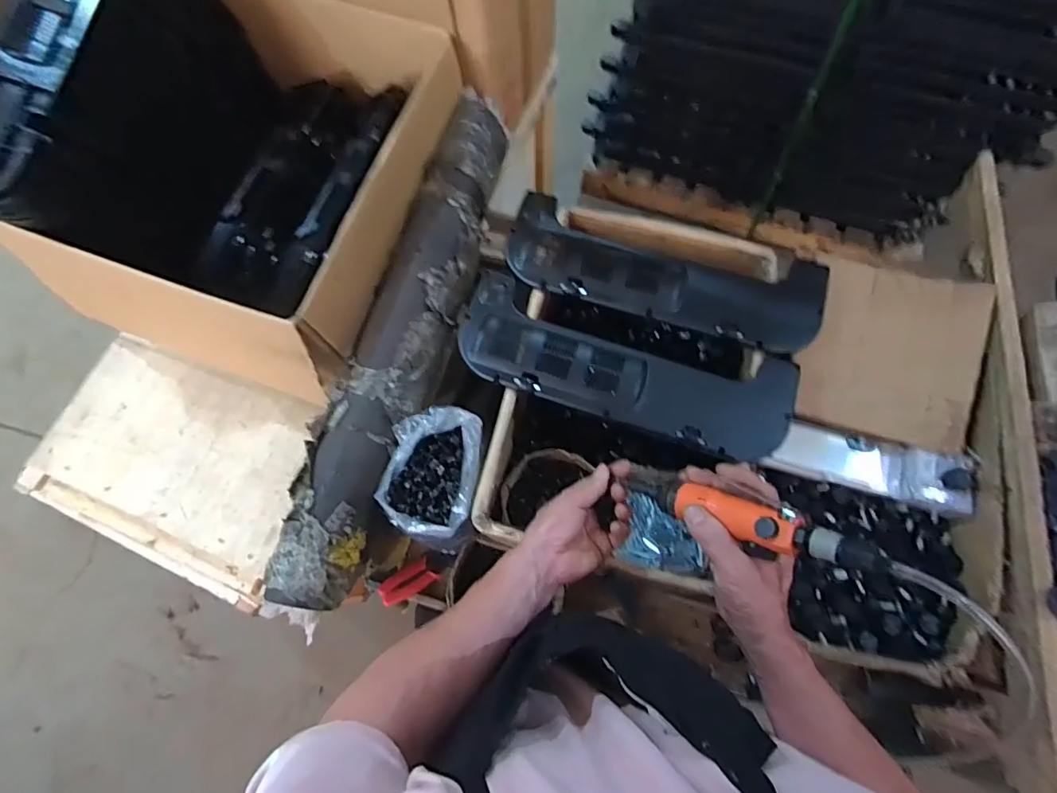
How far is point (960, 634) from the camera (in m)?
0.686
